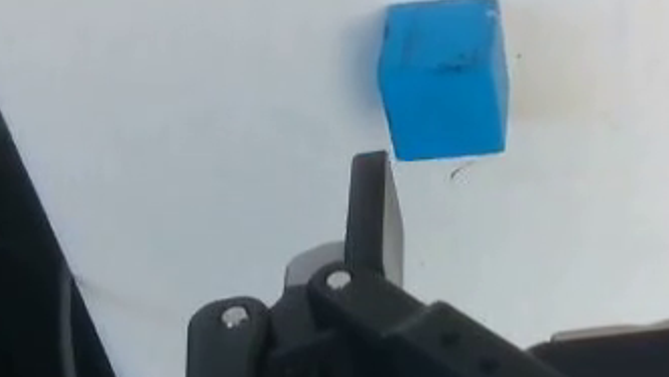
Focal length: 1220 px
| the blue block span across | 5.4 centimeters |
